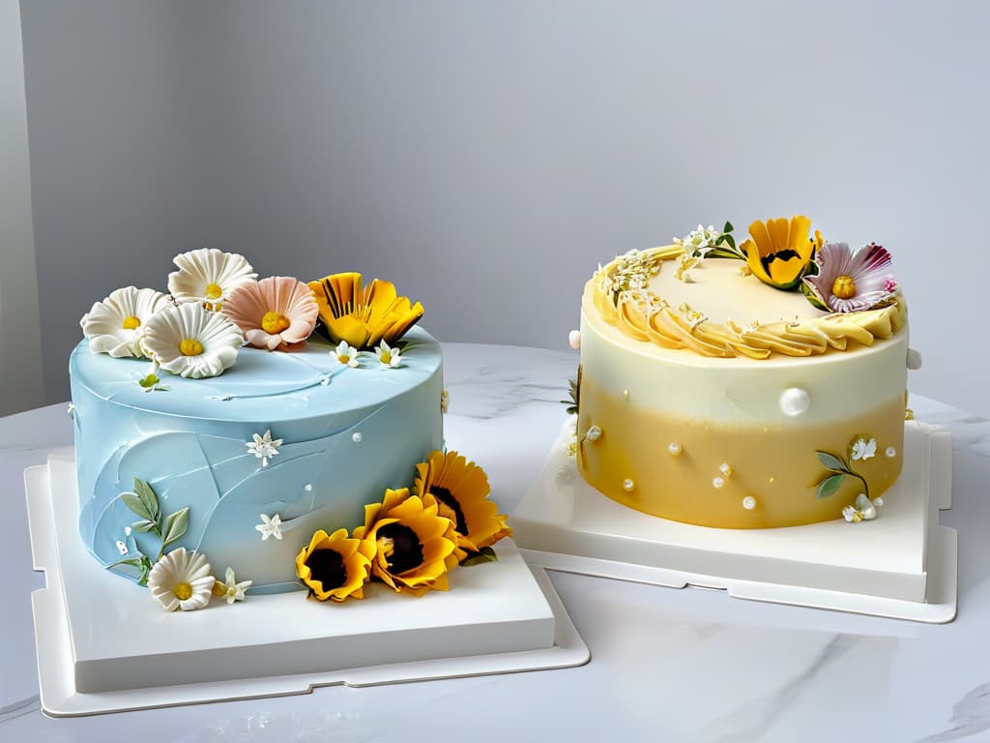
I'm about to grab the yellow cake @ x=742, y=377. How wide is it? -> 15.6 cm.
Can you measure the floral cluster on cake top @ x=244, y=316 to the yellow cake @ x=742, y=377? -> 23.6 cm.
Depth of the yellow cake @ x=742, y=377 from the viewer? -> 88.8 cm.
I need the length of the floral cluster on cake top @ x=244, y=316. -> 16.1 cm.
